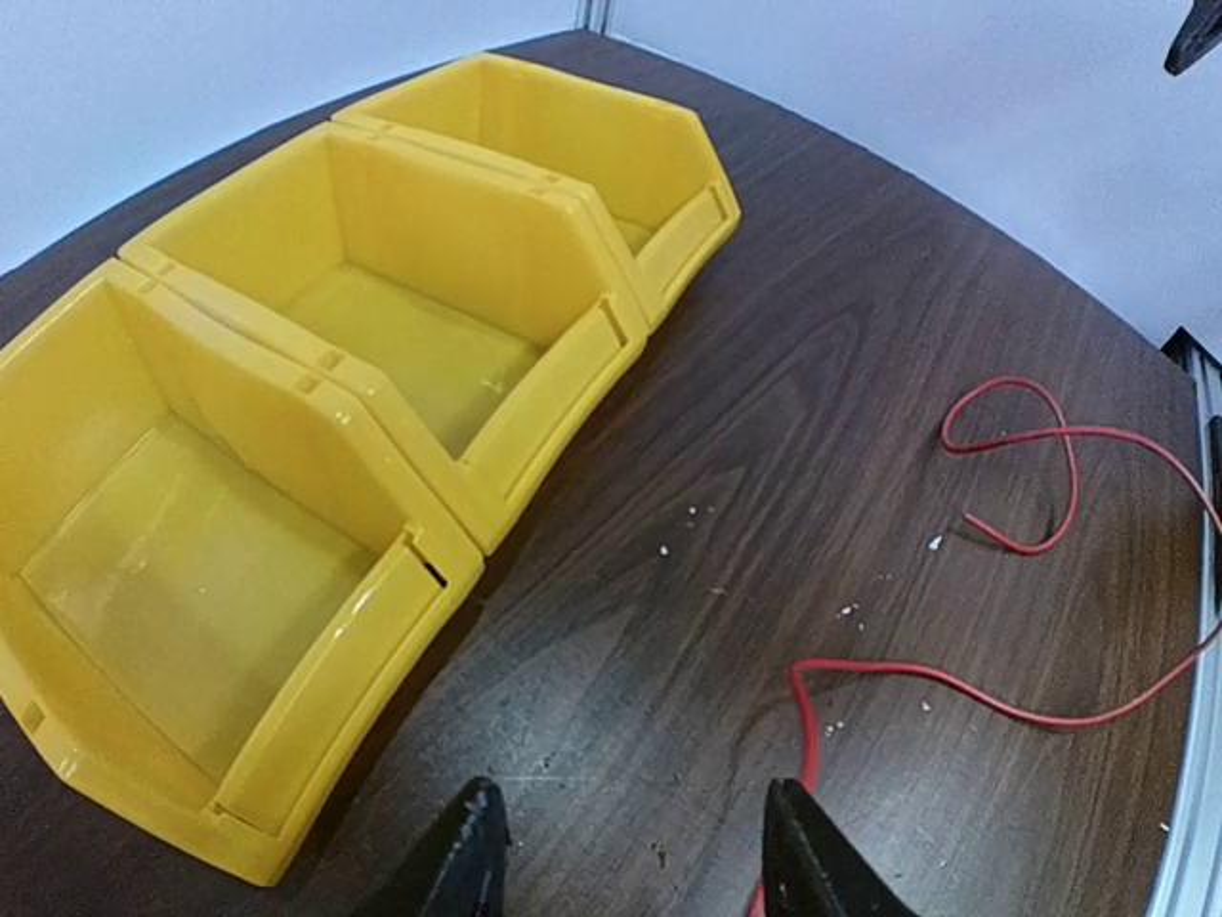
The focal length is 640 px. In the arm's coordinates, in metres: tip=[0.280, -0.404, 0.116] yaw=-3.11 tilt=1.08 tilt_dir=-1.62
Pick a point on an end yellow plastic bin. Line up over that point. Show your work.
End yellow plastic bin: at (634, 153)
Spot straight below the gripper: (580, 850)
Error right in the image ≈ 0.007 m
Error up in the image ≈ 0.318 m
Image right, in the arm's axes = (cos(yaw), sin(yaw)) = (cos(-3.11), sin(-3.11)) = (-1.000, -0.032)
Image up, in the arm's axes = (-sin(yaw), cos(yaw)) = (0.032, -1.000)
Move = error right · image right + error up · image up = 0.007 · (-1.000, -0.032) + 0.318 · (0.032, -1.000) = (0.003, -0.318) m
Goal = tip + move = (0.280, -0.404) + (0.003, -0.318) = (0.283, -0.722) m
Length of the move = √(0.003² + (-0.318)²) = 0.318 m
Lined up already (within 0.02 m)? 0.318 ≥ 0.02, so no
